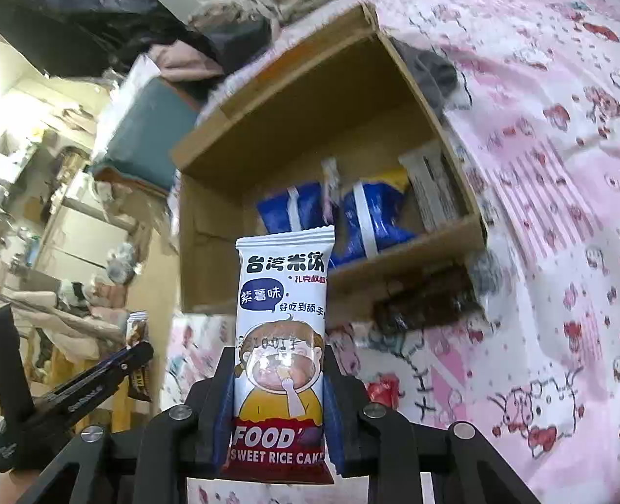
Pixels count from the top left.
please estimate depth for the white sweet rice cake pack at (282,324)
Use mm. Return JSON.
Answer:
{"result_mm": 98}
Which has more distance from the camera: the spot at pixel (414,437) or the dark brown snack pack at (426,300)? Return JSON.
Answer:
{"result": "dark brown snack pack at (426,300)"}
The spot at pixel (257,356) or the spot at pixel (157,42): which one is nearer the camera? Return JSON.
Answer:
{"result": "spot at pixel (257,356)"}
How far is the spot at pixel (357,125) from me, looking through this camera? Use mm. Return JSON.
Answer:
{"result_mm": 318}
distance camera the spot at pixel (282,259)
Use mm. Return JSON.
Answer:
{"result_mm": 108}
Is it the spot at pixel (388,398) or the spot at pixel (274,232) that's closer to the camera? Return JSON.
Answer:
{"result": "spot at pixel (388,398)"}
